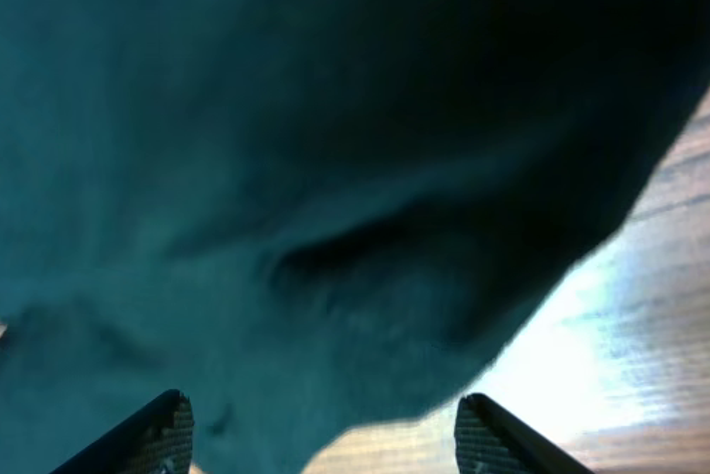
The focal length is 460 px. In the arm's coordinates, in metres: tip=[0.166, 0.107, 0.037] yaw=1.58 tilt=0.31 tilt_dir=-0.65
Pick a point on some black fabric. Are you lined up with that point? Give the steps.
Black fabric: pixel (265, 195)
Where the gripper would land: (356, 260)
Error right in the image ≈ -0.027 m
Error up in the image ≈ 0.018 m
Image right, in the arm's axes = (cos(yaw), sin(yaw)) = (cos(1.58), sin(1.58)) = (-0.009, 1.000)
Image up, in the arm's axes = (-sin(yaw), cos(yaw)) = (-1.000, -0.009)
Move = error right × image right + error up × image up = -0.027 × (-0.009, 1.000) + 0.018 × (-1.000, -0.009) = (-0.018, -0.027) m
Target = tip + move = (0.166, 0.107) + (-0.018, -0.027) = (0.148, 0.080) m
Distance to move = √((-0.018)² + (-0.027)²) = 0.032 m
Lined up (within 0.02 m)? 0.032 ≥ 0.02, so no
